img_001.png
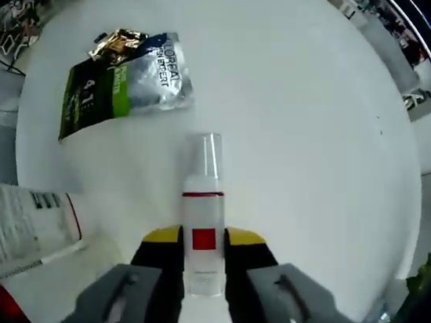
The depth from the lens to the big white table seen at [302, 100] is 16.7 cm.
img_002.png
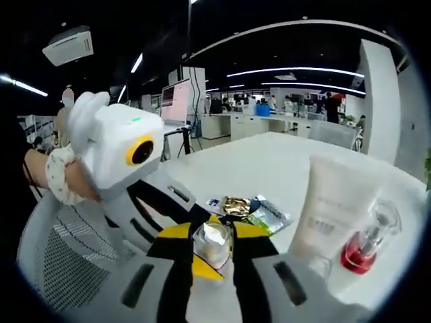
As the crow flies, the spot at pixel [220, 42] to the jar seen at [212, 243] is 382.7 cm.
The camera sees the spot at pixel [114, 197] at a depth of 9.8 cm.
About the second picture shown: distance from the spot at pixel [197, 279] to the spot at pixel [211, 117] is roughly 375.3 cm
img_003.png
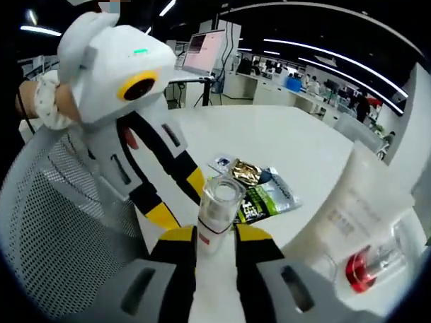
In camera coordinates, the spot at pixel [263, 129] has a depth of 50.9 cm.
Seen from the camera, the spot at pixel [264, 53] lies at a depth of 434.3 cm.
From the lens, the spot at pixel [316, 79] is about 358.3 cm away.
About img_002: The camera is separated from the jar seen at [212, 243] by 9.7 cm.
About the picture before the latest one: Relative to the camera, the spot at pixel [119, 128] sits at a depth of 7.5 cm.
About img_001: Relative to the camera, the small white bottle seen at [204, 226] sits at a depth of 10.2 cm.
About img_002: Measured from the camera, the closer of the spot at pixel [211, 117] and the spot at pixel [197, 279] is the spot at pixel [197, 279].
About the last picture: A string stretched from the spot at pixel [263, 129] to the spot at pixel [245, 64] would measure 343.5 cm.
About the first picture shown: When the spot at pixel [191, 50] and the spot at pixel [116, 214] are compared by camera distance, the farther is the spot at pixel [191, 50].
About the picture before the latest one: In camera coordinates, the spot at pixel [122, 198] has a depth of 10.4 cm.
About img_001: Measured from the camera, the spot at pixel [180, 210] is 13.0 cm away.
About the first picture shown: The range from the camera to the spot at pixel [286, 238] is 13.9 cm.
